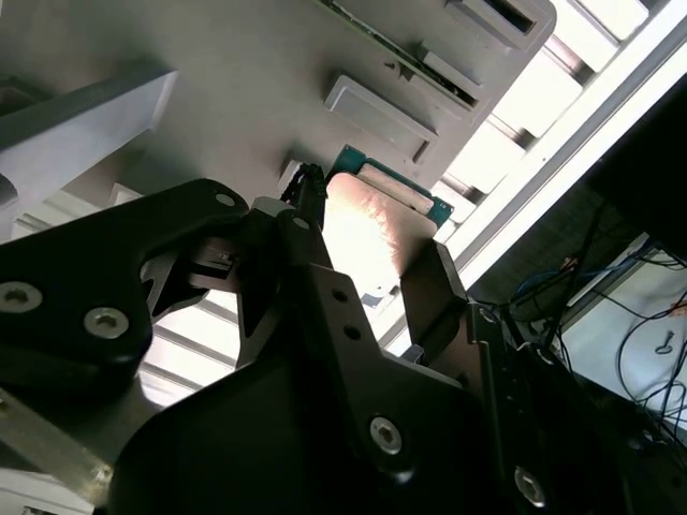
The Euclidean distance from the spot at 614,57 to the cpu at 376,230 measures 0.159 m.
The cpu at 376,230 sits 0.152 m from the camera.
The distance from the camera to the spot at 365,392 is 0.070 m.
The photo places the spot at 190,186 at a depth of 0.108 m.
